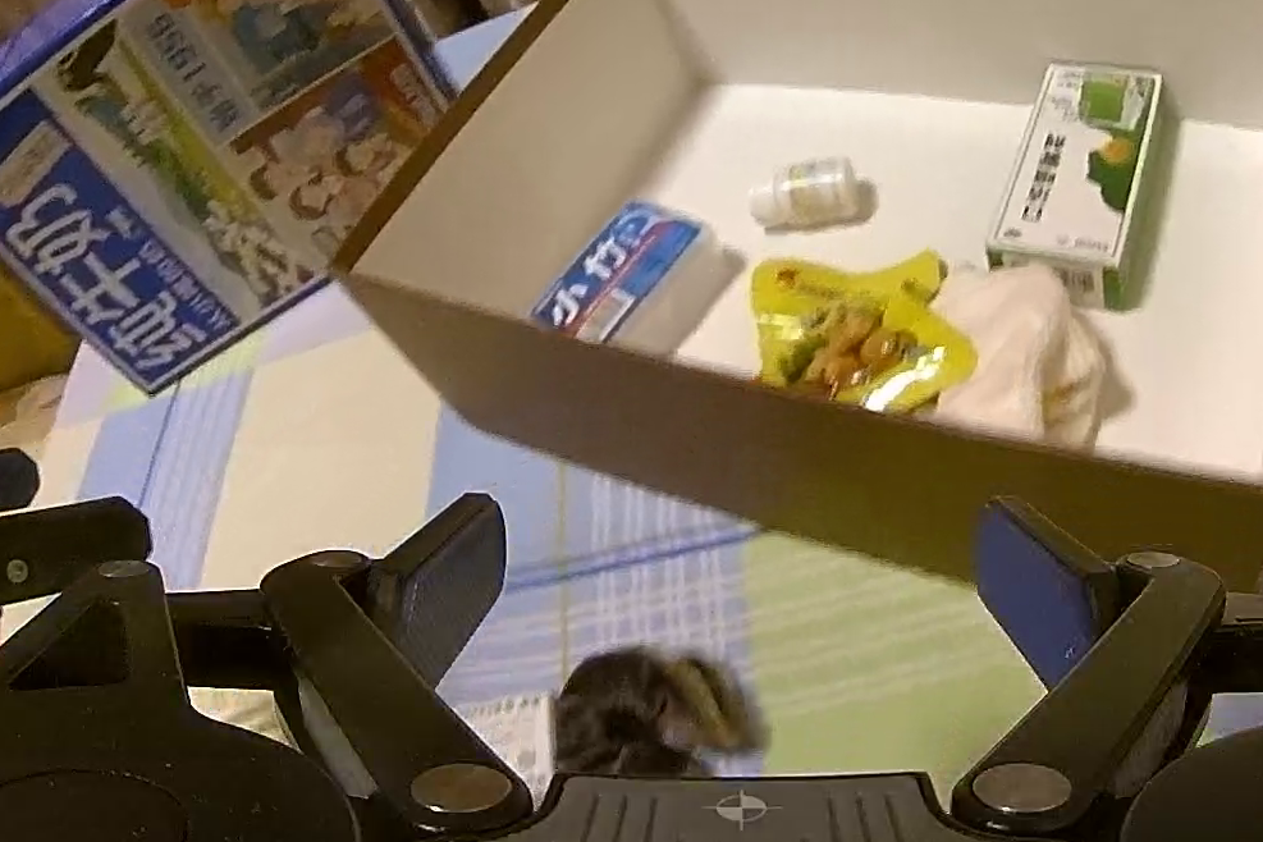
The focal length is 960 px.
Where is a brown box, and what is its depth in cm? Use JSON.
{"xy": [703, 53], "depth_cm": 53.6}
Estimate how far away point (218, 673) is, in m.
0.08
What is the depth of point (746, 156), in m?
0.51
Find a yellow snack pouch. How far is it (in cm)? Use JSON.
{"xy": [866, 342], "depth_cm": 36.2}
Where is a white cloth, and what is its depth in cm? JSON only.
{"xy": [1037, 381], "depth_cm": 31.7}
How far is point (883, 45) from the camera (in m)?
0.47
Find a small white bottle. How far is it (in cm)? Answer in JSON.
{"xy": [817, 191], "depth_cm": 43.7}
